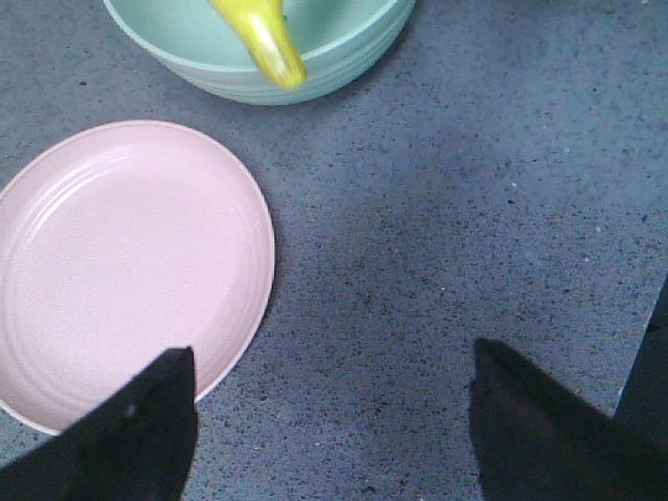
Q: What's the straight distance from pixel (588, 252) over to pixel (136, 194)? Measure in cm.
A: Somewhere around 28.2 centimeters.
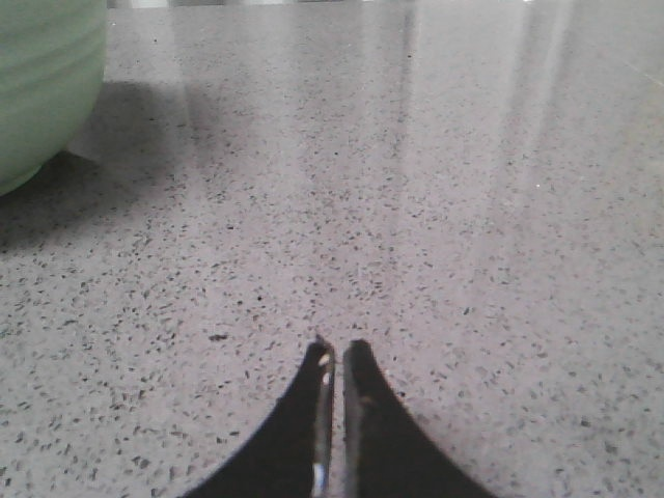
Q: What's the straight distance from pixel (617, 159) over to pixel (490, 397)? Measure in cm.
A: Somewhere around 18.6 centimeters.
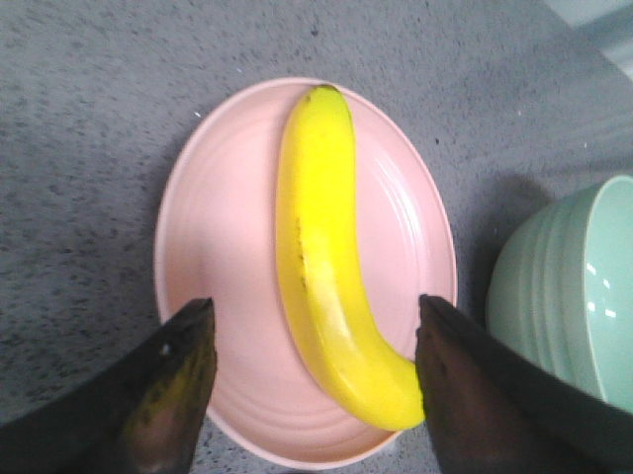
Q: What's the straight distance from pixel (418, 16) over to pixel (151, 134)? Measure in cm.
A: Somewhere around 24.7 centimeters.
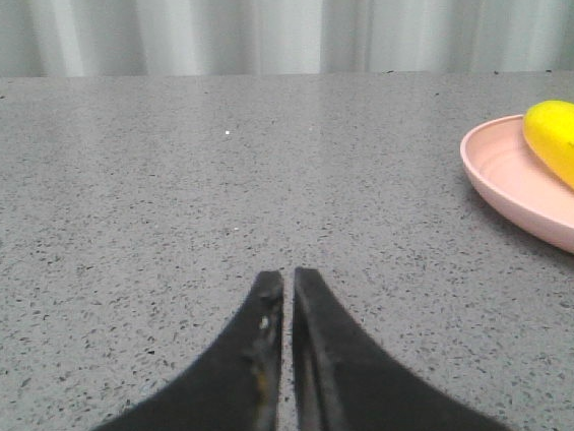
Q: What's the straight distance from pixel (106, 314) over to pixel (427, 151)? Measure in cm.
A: Somewhere around 26.5 centimeters.
